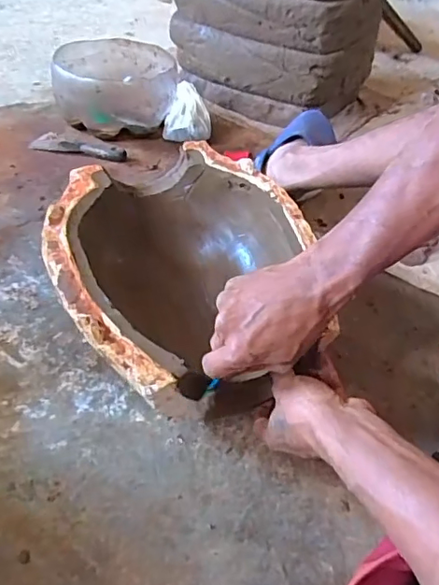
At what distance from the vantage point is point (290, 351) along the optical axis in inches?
17.62

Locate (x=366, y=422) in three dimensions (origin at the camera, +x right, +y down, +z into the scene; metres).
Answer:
(0.111, 0.097, 0.405)

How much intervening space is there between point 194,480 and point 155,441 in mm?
60

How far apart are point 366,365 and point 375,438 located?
0.911 feet

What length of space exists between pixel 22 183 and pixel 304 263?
0.609m

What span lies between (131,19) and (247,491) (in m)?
1.533

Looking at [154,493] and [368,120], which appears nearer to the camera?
[154,493]

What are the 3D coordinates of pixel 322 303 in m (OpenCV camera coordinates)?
(0.085, 0.008, 0.434)

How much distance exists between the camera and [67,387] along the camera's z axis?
1.952 ft

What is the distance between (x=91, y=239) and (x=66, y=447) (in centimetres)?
23.3

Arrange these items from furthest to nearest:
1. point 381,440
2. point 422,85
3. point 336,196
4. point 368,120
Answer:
1. point 422,85
2. point 368,120
3. point 336,196
4. point 381,440

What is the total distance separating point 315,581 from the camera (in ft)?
1.561

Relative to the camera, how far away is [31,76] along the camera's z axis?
121.3cm

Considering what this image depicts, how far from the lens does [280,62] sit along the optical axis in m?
1.009

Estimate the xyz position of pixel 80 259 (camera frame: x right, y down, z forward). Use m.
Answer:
(-0.148, -0.037, 0.556)

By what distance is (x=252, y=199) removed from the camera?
2.156 ft

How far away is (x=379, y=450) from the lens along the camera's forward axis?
1.219 feet

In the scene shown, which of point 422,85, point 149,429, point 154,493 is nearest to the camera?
point 154,493

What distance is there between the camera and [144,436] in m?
0.563

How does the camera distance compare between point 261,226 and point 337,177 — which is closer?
point 261,226

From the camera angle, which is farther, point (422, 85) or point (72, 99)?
point (422, 85)

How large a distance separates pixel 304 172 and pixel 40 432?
1.616 feet

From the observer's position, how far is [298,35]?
0.962m
